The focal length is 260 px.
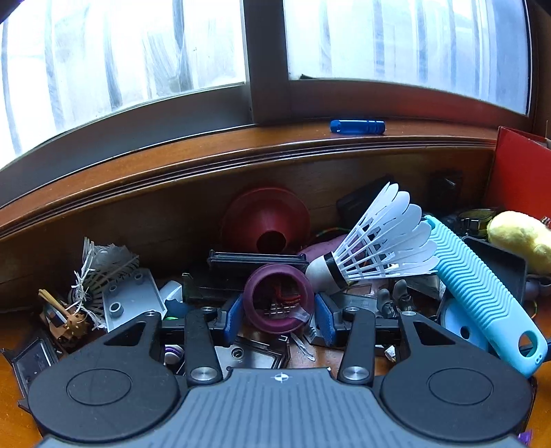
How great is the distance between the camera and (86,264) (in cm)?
14.2

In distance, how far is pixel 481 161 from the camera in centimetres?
24.0

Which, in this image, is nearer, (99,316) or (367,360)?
(367,360)

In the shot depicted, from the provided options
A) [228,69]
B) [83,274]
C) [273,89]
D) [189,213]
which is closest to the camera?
[83,274]

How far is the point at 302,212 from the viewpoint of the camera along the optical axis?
0.202m

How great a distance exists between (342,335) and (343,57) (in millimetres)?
458

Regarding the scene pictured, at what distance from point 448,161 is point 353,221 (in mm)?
134

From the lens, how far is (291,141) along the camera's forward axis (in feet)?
0.639

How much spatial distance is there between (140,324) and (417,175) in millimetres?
252

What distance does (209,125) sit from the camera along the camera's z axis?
0.272m

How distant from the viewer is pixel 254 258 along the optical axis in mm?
159

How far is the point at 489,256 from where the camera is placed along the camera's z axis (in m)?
0.150

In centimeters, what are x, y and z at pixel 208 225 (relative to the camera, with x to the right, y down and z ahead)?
(-5.5, -0.8, 19.3)

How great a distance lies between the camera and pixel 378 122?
20.7 centimetres

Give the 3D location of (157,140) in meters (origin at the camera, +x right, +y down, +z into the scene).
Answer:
(-0.145, -0.112, 0.263)

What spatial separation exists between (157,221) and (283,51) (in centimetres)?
21.2

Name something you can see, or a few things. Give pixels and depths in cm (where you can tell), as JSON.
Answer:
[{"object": "white shuttlecock", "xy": [375, 248], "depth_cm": 15.4}, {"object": "purple ring", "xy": [278, 298]}, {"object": "turquoise brush handle", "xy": [482, 293], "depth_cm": 12.3}]

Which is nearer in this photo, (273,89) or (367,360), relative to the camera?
(367,360)
